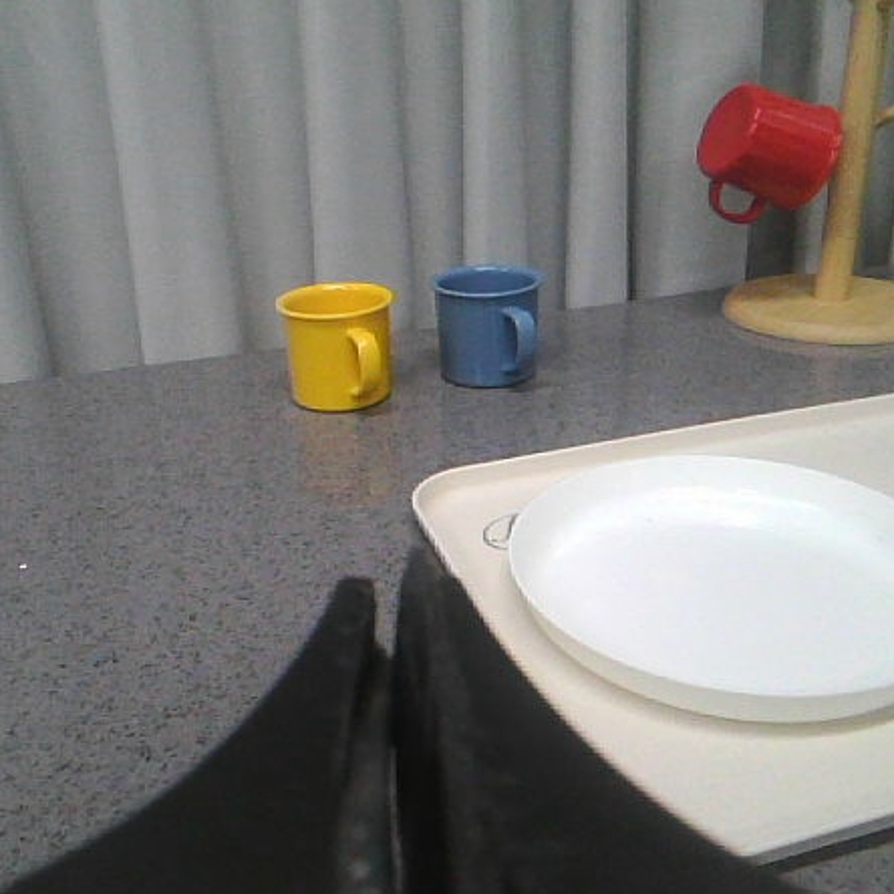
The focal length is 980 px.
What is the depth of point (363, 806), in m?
0.075
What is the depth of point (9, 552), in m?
0.492
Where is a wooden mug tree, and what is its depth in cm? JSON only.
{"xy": [834, 305], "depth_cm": 75.8}
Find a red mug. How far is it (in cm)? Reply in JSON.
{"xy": [772, 145], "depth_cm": 67.2}
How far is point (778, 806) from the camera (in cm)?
31.0
